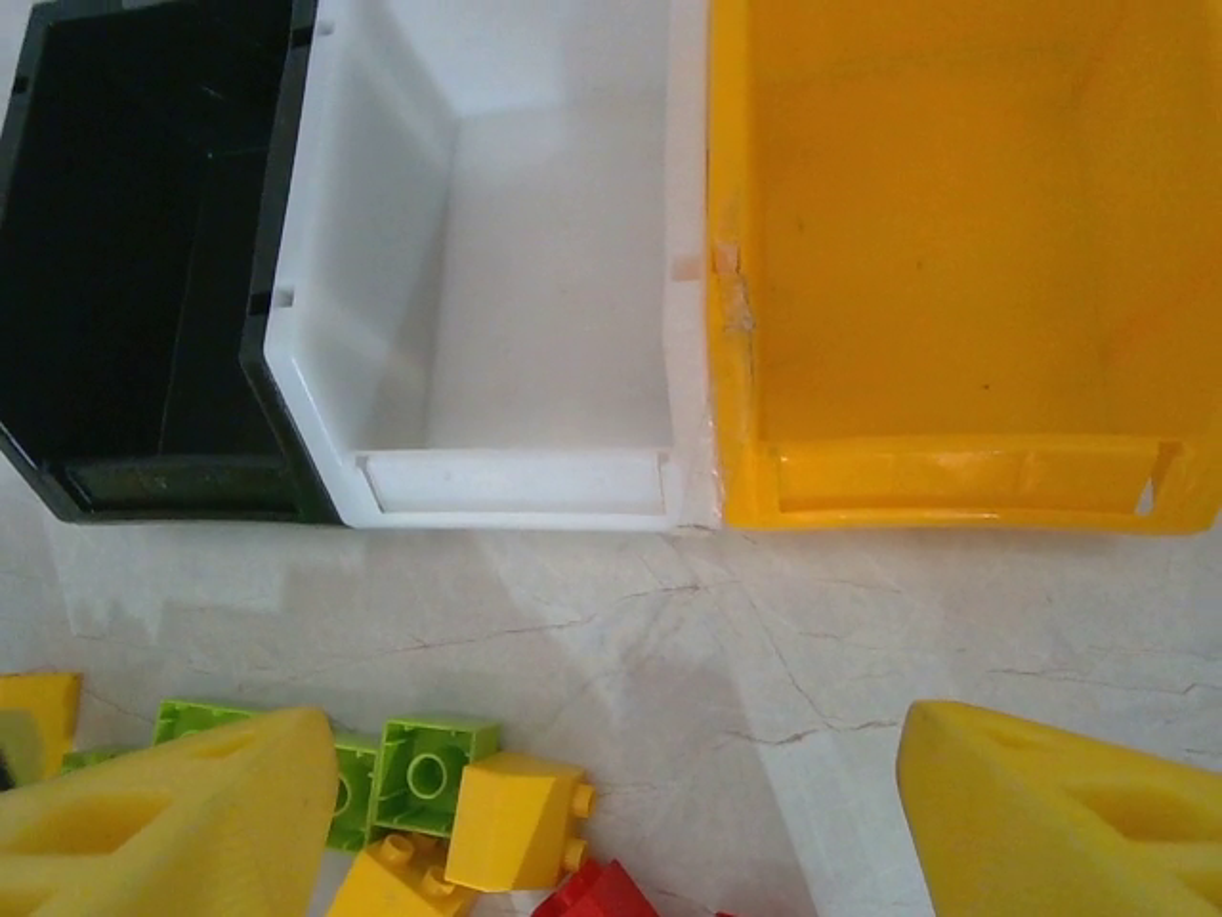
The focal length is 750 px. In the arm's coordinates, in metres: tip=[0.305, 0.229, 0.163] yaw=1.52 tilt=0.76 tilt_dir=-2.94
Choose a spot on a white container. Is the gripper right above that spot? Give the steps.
White container: at (485, 348)
Spot straight below the gripper: (725, 697)
Gap right in the image ~ -0.080 m
Gap up in the image ~ 0.123 m
Image right, in the arm's axes = (cos(yaw), sin(yaw)) = (cos(1.52), sin(1.52)) = (0.051, 0.999)
Image up, in the arm's axes = (-sin(yaw), cos(yaw)) = (-0.999, 0.051)
Move = gap right * image right + gap up * image up = -0.080 * (0.051, 0.999) + 0.123 * (-0.999, 0.051) = (-0.127, -0.074) m
Target = tip + move = (0.305, 0.229) + (-0.127, -0.074) = (0.178, 0.155) m
Length of the move = sqrt((-0.127)**2 + (-0.074)**2) = 0.147 m
Lined up (within 0.02 m)? 0.147 >= 0.02, so no
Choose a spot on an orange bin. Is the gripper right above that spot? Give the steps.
Orange bin: at (965, 191)
Spot straight below the gripper: (725, 697)
Gap right in the image ~ 0.087 m
Gap up in the image ~ 0.158 m
Image right, in the arm's axes = (cos(yaw), sin(yaw)) = (cos(1.52), sin(1.52)) = (0.051, 0.999)
Image up, in the arm's axes = (-sin(yaw), cos(yaw)) = (-0.999, 0.051)
Move = gap right * image right + gap up * image up = 0.087 * (0.051, 0.999) + 0.158 * (-0.999, 0.051) = (-0.153, 0.095) m
Target = tip + move = (0.305, 0.229) + (-0.153, 0.095) = (0.152, 0.324) m
Length of the move = sqrt((-0.153)**2 + 0.095**2) = 0.180 m
Lined up (within 0.02 m)? 0.180 >= 0.02, so no
